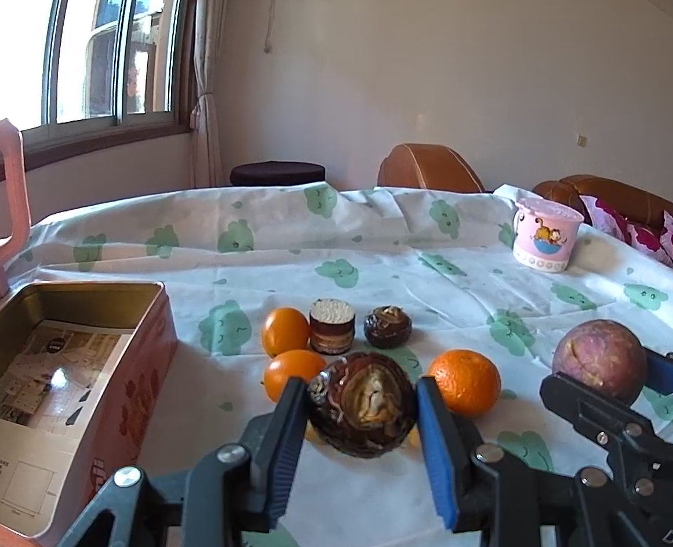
**Question:** how much farther is the point at column 178, row 102 compared to the point at column 320, row 521
**Answer:** Something like 1.81m.

**Question:** Please give distance of the point at column 272, row 49 from the point at column 131, row 182.
**Answer:** approx 1.39m

**Question:** Any idea how far the point at column 586, row 148 is from the point at column 178, row 102?
**Answer:** That's roughly 3.06m.

**Question:** What's the distance to the point at column 272, row 49 from the camera position?
**Answer:** It's roughly 2.15m from the lens.

**Question:** From this vantage point, how far off is the point at column 131, row 182?
**Answer:** The camera is 1.58m from the point at column 131, row 182.

**Question:** Determine the distance from the point at column 320, row 521 to the point at column 493, row 148.
**Answer:** Somewhere around 2.71m.

**Question:** Report the depth value at the point at column 570, row 117.
**Answer:** The point at column 570, row 117 sits about 2.15m away.

